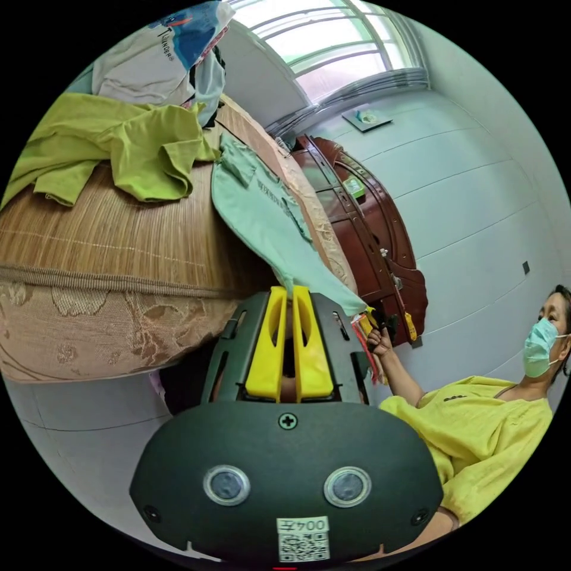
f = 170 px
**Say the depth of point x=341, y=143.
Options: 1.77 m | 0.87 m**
1.77 m

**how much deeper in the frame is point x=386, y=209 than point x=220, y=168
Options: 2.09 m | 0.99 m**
0.99 m

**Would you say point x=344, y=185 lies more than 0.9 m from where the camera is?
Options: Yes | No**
Yes

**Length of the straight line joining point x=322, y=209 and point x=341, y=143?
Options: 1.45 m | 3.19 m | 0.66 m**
1.45 m

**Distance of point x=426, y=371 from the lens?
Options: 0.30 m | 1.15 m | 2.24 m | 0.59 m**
1.15 m

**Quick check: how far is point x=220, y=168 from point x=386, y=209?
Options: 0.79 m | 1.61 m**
1.61 m

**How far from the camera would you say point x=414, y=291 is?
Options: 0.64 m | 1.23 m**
1.23 m

